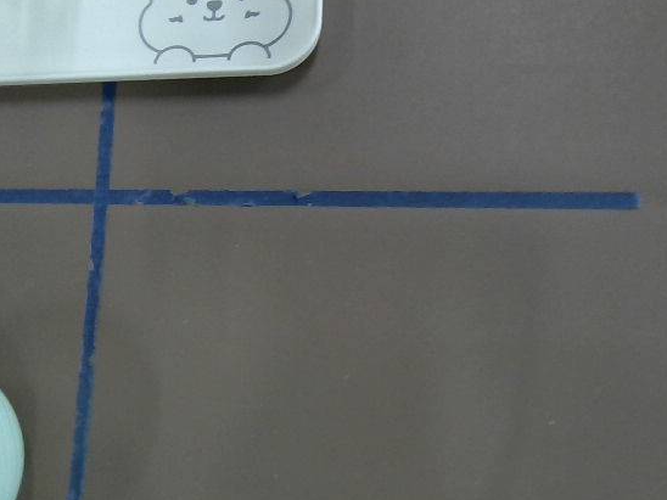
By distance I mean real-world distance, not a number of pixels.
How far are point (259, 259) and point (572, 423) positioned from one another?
201mm

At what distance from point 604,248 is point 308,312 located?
0.17m

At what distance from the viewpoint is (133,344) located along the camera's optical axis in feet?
1.15

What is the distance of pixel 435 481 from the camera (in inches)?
12.37

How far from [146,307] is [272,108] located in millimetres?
148

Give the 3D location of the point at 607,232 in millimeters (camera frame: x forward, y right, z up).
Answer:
(317, 154, 10)

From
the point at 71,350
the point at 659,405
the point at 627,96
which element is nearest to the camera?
the point at 659,405

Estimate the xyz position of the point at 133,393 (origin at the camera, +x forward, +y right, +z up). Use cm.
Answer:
(34.7, -12.4, -8.9)

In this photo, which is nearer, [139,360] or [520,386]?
[520,386]

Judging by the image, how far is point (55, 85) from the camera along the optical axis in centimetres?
38.2

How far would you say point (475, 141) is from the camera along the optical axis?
0.34 m

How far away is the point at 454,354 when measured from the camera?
32.1 cm

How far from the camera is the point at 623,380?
0.31m

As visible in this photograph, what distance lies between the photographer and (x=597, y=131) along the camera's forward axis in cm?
32.5

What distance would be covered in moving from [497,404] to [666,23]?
9.43 inches

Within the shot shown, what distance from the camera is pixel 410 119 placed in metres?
0.34

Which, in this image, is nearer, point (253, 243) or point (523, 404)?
point (523, 404)

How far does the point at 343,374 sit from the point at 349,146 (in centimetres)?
13.7

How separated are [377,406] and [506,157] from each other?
0.537ft

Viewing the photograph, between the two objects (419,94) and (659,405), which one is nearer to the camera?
(659,405)

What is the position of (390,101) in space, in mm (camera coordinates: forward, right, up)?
(345, 35, 91)

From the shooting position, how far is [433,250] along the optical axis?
1.084 feet

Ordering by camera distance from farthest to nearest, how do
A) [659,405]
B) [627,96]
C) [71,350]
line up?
[71,350] > [627,96] > [659,405]
